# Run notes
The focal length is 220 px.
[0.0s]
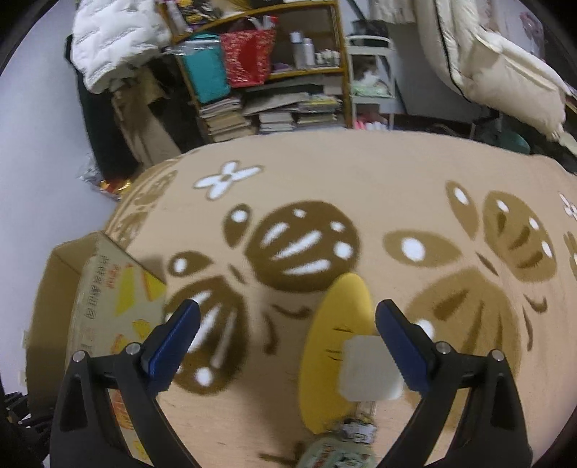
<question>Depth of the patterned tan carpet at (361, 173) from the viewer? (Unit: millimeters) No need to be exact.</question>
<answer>284 mm.</answer>
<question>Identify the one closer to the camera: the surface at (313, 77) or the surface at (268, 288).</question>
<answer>The surface at (268, 288).</answer>
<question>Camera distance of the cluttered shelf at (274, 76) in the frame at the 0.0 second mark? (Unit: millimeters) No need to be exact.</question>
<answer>751 mm.</answer>
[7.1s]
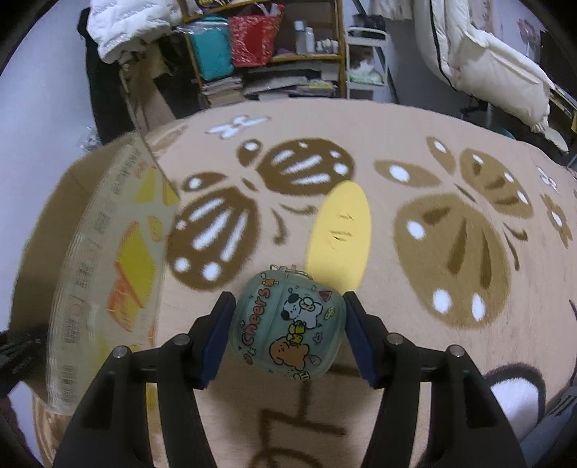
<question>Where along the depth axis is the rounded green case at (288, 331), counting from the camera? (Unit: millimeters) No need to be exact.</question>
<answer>97 mm.</answer>
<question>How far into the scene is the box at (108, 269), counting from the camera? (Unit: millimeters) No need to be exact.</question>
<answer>123 mm.</answer>
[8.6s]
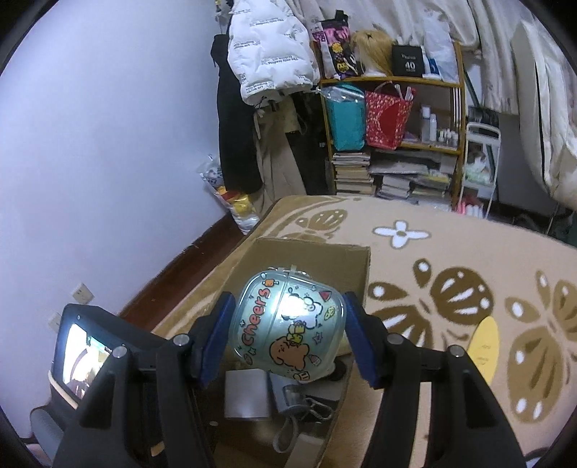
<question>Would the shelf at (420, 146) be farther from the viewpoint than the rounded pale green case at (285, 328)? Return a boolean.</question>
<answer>True</answer>
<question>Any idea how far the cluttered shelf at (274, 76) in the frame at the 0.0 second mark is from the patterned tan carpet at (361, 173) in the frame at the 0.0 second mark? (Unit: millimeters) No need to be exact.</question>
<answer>773 mm.</answer>
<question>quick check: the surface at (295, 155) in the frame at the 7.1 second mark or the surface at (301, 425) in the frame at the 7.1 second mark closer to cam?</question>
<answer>The surface at (301, 425) in the frame at the 7.1 second mark.</answer>
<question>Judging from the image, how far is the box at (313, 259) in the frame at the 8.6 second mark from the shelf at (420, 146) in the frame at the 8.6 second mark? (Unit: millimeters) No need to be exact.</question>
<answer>943 mm.</answer>
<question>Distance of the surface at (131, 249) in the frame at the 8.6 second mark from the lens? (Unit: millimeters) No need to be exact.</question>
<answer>860 mm.</answer>
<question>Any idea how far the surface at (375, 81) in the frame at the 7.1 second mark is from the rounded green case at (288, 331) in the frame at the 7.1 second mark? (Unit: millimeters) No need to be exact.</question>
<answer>1102 mm.</answer>
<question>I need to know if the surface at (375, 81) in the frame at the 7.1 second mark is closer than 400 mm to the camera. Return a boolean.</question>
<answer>False</answer>
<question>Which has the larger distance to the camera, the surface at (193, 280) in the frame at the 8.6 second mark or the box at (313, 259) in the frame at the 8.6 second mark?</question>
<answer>The surface at (193, 280) in the frame at the 8.6 second mark.</answer>
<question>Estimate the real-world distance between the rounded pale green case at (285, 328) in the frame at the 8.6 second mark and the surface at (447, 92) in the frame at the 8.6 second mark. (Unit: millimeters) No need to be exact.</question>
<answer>1347 mm.</answer>
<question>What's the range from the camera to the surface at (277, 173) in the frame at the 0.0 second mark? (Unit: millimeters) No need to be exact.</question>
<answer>308 mm.</answer>
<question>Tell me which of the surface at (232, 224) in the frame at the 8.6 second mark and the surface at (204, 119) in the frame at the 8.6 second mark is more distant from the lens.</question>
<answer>The surface at (232, 224) in the frame at the 8.6 second mark.</answer>
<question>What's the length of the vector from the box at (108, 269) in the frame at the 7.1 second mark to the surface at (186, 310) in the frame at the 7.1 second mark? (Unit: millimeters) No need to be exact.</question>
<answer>80 mm.</answer>
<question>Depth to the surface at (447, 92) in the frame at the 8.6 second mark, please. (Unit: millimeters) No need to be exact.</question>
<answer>755 mm.</answer>
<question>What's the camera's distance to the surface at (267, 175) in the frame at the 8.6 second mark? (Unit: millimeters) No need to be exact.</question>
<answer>1116 mm.</answer>
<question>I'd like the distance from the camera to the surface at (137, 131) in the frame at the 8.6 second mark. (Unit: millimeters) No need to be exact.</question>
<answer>749 mm.</answer>
